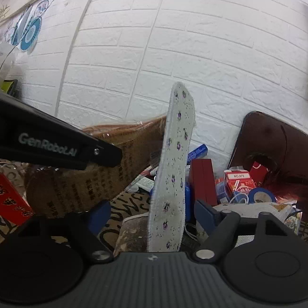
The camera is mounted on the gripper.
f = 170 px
nearest pick (the surface at (243, 136), the surface at (108, 133)) = surface at (108, 133)
measured depth of the surface at (253, 90) (meters) = 0.384
the box located at (288, 152) camera distance (meters) = 0.355
farther from viewpoint the surface at (101, 250) vs the surface at (68, 67) = surface at (68, 67)
the surface at (108, 133) to the box located at (288, 152) straight line (meters) = 0.435
depth to the surface at (267, 121) (meters) = 0.368
the surface at (188, 273) camera range (meters) = 0.045
